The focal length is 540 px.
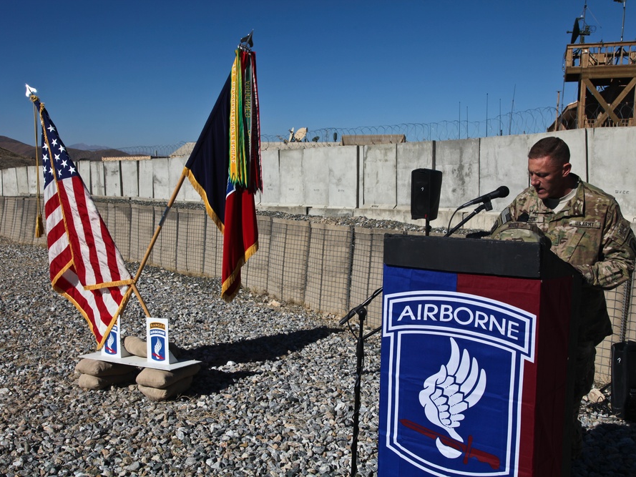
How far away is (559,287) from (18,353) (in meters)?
6.61

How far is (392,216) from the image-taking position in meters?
11.9

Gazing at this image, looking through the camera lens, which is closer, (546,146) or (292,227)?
(546,146)

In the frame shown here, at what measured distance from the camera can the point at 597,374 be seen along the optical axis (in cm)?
532

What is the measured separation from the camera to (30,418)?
474 centimetres

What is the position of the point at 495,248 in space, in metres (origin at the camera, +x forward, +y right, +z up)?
(2.09, 0.69, -0.04)

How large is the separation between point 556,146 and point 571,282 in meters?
0.90

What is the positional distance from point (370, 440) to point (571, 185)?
2.33 meters

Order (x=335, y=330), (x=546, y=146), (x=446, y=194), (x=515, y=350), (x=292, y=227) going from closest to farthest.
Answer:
(x=515, y=350)
(x=546, y=146)
(x=335, y=330)
(x=292, y=227)
(x=446, y=194)

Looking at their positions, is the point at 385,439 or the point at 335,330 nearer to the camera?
the point at 385,439

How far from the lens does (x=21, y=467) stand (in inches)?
154

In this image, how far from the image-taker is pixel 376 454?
3.93 meters

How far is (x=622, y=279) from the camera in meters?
2.75

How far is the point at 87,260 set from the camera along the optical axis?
18.8 ft

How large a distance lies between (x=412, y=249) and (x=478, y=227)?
7.68m

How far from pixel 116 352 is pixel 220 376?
1.09m

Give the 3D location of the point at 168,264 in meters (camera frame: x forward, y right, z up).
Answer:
(12.10, -3.37, -0.60)

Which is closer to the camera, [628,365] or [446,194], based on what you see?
[628,365]

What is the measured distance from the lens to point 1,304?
30.4 feet

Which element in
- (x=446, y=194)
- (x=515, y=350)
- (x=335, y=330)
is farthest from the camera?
(x=446, y=194)

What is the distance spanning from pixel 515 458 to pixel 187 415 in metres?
3.30

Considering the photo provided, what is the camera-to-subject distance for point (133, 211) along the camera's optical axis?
44.8 ft

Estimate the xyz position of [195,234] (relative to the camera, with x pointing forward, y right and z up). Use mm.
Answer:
(11447, -2612, 92)
